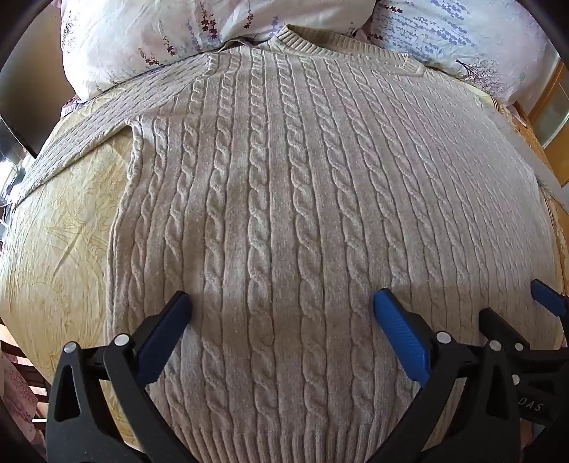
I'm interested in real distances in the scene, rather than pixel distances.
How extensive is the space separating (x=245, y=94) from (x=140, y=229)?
14.6 centimetres

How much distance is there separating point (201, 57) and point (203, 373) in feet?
1.092

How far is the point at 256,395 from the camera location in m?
0.085

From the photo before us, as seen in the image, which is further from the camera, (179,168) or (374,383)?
(179,168)

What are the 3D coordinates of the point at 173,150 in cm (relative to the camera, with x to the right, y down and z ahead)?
(-8.3, -6.2, 14.2)

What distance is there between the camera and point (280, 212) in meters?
0.121

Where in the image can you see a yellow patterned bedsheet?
(60, 228)

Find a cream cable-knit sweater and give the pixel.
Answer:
(284, 199)

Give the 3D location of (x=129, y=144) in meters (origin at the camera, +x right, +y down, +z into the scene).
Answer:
(-0.147, -0.085, 0.159)

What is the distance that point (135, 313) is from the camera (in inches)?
3.79

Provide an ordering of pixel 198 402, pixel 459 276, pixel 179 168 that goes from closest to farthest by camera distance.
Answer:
pixel 198 402 → pixel 459 276 → pixel 179 168

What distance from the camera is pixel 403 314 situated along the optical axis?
3.05 inches

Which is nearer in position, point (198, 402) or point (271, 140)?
point (198, 402)

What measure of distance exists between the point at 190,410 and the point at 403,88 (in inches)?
13.26

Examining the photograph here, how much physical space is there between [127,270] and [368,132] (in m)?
0.194

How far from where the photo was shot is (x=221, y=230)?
11.8 cm

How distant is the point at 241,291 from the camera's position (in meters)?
0.104

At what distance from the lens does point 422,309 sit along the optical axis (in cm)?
10.0

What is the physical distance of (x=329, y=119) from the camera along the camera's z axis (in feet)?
0.508
